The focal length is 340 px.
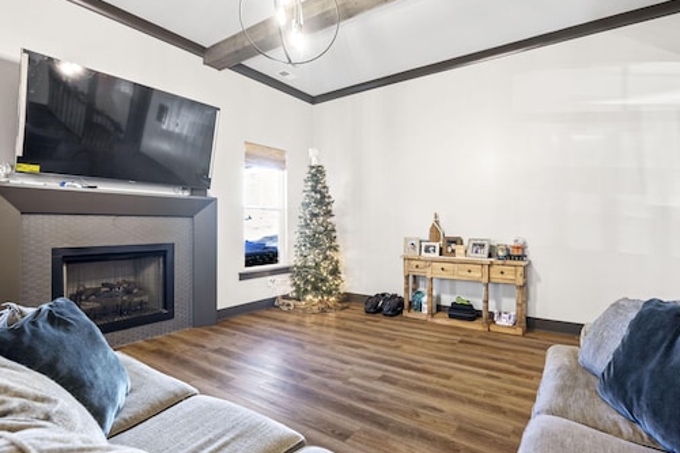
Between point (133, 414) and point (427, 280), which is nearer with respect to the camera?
point (133, 414)

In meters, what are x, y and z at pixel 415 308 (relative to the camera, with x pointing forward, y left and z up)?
(4.27, -0.97, -1.03)

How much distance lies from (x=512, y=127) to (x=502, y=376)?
8.79 feet

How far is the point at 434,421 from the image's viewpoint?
196cm

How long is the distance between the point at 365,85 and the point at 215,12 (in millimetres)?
2123

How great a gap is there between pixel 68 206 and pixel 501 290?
168 inches

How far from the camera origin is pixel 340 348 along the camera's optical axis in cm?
317

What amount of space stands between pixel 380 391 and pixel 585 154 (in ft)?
10.1

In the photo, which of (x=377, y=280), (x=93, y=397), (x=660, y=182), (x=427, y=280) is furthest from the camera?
(x=377, y=280)

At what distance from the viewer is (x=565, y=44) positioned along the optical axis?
343 cm

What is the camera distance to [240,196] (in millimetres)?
4455

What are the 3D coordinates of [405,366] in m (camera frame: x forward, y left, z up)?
(2.73, -0.55, -1.13)

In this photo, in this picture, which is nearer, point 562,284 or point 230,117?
point 562,284

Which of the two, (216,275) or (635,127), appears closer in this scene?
(635,127)

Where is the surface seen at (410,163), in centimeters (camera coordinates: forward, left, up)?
(453, -96, 83)

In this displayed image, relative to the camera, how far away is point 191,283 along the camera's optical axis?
394 cm

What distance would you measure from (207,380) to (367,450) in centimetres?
142

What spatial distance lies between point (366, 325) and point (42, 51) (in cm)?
384

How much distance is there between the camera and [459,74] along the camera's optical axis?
4.10m

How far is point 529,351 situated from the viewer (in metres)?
2.96

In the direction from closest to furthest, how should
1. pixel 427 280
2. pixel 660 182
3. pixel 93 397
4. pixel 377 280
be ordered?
pixel 93 397 < pixel 660 182 < pixel 427 280 < pixel 377 280

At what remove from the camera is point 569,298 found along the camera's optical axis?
3.39 metres

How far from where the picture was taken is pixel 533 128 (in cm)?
361
